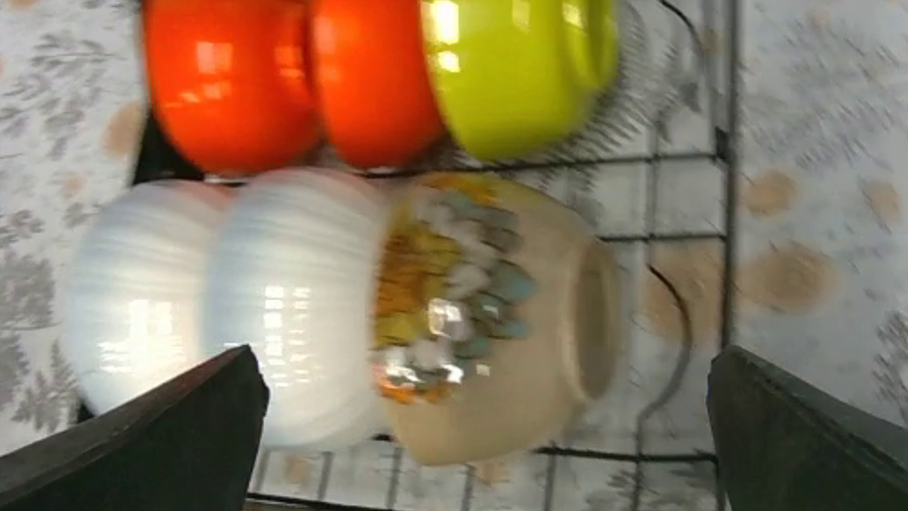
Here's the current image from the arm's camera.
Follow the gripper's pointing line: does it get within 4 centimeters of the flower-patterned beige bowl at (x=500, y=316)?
No

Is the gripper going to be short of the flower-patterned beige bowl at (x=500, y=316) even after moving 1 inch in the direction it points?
Yes

